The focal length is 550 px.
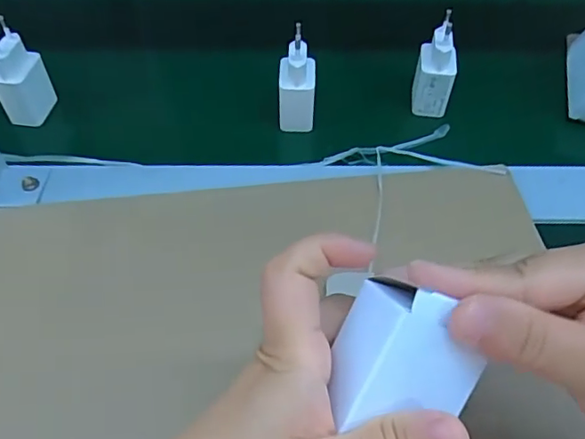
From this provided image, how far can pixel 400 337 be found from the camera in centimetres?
18.0

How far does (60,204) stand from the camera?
0.388m

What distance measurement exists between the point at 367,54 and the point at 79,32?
43.7 cm

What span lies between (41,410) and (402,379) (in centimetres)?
31.4

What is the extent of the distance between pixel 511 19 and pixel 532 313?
694 millimetres

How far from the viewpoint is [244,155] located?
0.919 metres

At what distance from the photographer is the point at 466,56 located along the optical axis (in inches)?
31.75

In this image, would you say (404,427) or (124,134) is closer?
(404,427)

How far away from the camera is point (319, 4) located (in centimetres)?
84.6

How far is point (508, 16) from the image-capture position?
756 millimetres

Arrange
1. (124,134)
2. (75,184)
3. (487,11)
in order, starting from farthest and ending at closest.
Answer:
(124,134) → (487,11) → (75,184)

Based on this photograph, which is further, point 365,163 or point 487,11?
point 487,11

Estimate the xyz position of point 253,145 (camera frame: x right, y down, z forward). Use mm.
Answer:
(-65, -125, 921)

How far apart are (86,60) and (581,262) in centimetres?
79.3

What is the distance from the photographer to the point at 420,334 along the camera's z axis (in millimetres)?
182

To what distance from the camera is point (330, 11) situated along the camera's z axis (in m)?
0.849

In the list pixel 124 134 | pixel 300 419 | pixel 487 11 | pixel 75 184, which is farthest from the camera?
pixel 124 134

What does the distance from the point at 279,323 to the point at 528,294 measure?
0.084 metres

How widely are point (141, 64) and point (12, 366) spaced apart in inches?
22.95

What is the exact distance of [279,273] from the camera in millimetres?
192

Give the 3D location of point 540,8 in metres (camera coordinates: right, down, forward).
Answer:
(0.334, -0.284, 0.733)

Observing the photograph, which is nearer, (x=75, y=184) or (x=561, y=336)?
(x=561, y=336)

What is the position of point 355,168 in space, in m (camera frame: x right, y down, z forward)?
(0.046, -0.037, 0.399)
